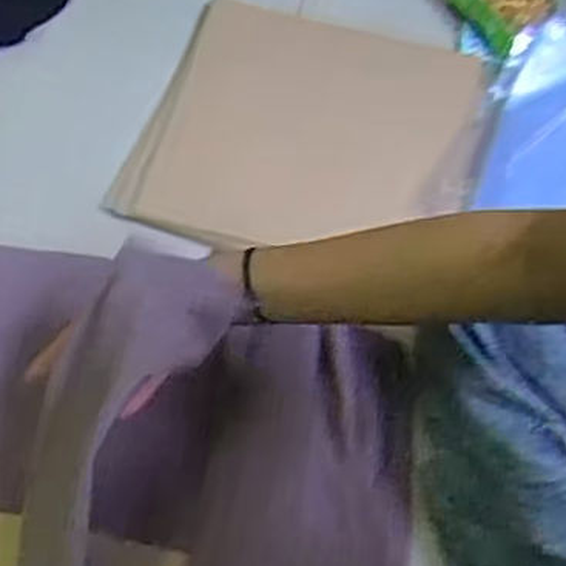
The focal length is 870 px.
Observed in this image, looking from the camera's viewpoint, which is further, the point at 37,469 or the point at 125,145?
the point at 125,145

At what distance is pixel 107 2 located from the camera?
0.848 metres

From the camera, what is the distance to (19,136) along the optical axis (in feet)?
2.651

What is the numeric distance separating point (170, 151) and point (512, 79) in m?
0.312

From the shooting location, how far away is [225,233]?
700 millimetres

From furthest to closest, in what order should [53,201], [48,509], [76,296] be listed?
[53,201]
[76,296]
[48,509]

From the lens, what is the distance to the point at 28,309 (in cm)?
64.6

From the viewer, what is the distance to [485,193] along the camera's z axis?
76.9 cm

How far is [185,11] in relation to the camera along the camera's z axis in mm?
875

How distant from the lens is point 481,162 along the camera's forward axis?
0.767 m

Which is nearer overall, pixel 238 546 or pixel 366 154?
pixel 238 546

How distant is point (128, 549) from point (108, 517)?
0.081 ft

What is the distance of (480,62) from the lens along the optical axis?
0.826 metres

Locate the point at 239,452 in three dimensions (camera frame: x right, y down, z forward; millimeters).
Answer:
(-30, 117, 593)

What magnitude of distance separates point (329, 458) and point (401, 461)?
49 millimetres

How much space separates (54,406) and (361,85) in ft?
1.345

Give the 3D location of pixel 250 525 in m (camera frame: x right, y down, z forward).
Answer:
(-0.022, 0.164, 0.584)

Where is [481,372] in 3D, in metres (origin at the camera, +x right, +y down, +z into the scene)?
(0.125, 0.057, 0.565)

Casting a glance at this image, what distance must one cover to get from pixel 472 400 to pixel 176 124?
13.28 inches

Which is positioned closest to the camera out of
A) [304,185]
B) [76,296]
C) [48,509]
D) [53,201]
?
[48,509]

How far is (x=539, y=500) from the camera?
0.541 meters

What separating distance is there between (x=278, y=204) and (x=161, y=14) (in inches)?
10.59

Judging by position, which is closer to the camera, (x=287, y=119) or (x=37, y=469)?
(x=37, y=469)
